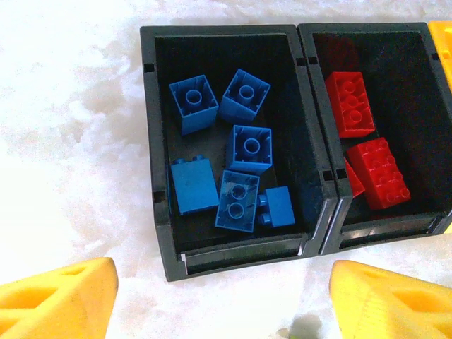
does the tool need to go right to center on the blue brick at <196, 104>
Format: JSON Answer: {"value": false}
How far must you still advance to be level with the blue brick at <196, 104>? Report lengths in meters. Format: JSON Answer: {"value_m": 0.158}
